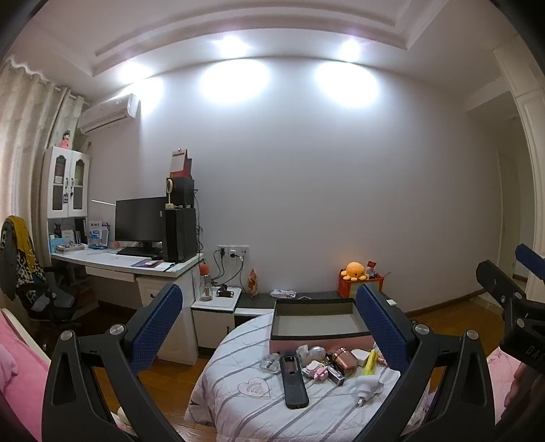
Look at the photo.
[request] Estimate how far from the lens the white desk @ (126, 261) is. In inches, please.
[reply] 47.7 inches
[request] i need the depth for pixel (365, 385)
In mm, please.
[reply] 302 millimeters
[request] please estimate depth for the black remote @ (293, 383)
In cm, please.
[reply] 32.6 centimeters
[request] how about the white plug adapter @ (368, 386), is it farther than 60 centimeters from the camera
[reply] no
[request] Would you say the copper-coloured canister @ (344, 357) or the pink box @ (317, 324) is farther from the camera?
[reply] the pink box
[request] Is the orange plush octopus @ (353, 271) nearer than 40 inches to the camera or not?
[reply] no
